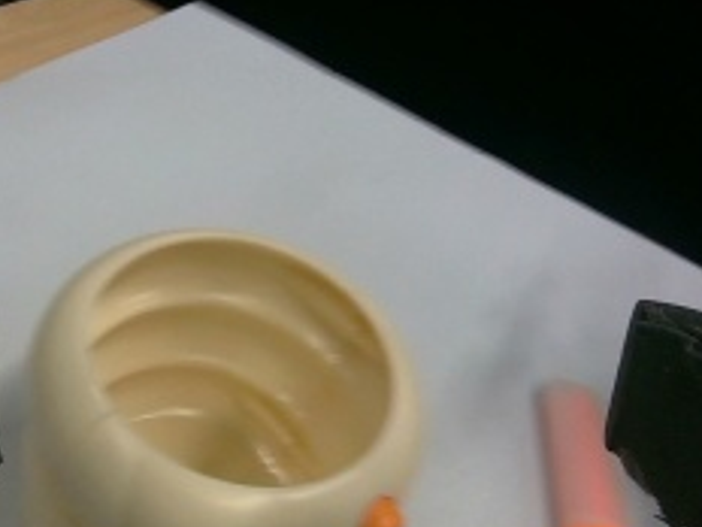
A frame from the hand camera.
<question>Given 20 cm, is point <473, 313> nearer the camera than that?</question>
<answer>nope</answer>
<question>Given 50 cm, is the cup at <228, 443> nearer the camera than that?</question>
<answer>yep</answer>
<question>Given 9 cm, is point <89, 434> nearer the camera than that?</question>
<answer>nope</answer>
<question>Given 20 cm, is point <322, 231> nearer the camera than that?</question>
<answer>nope</answer>
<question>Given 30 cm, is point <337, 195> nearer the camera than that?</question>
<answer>nope</answer>
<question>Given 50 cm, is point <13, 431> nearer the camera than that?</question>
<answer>yep</answer>
